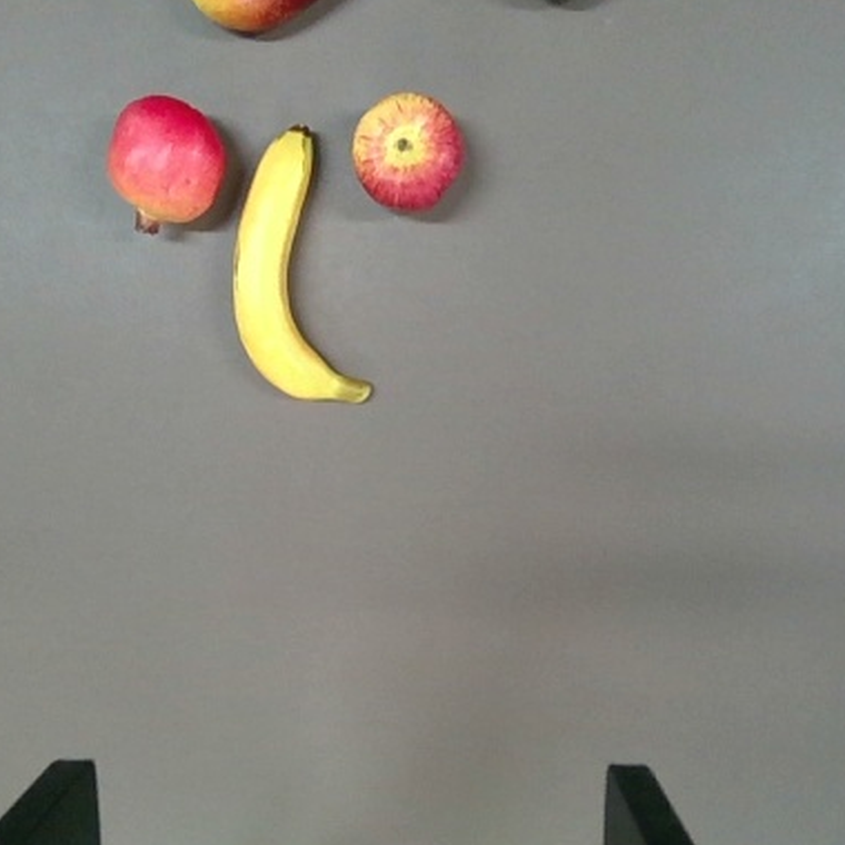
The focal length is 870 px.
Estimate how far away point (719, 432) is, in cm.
63.5
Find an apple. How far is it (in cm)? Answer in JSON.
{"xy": [410, 152], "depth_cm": 54.5}
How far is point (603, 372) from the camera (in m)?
0.63
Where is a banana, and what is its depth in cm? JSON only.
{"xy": [287, 361], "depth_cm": 60.8}
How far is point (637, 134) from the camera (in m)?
0.60
